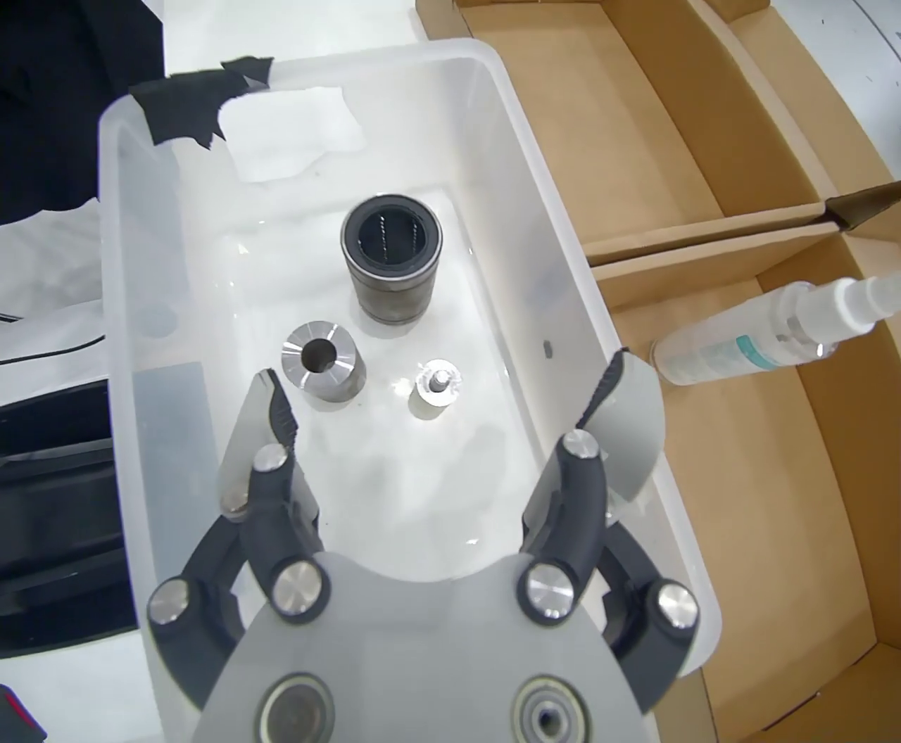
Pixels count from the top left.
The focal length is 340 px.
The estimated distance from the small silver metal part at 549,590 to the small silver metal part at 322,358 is 15.5 cm.
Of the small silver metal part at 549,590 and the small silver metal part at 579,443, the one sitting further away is the small silver metal part at 579,443.
